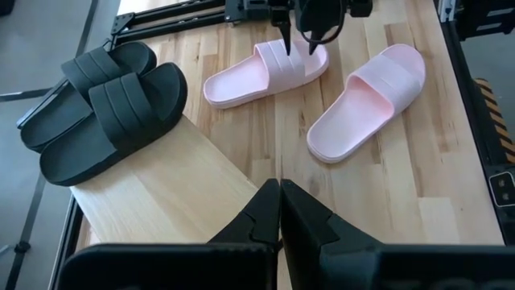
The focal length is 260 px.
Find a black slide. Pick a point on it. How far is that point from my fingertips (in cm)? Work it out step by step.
Where the fingertips would meet: at (283, 192), depth ≈ 11.0 cm
Black slide: at (138, 103), depth ≈ 34.0 cm
Ahead = object depth - fingertip depth = 34.0 - 11.0 = 23.0 cm
Right of the fingertips ≈ -16.8 cm
Down from the fingertips ≈ -7.6 cm
Distance = sqrt(ahead^2 + right^2 + down^2) = sqrt(23.0^2 + (-16.8)^2 + (-7.6)^2) = 29.5 cm
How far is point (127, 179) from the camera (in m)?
0.362
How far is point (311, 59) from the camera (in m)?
0.491
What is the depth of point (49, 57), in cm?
223.8
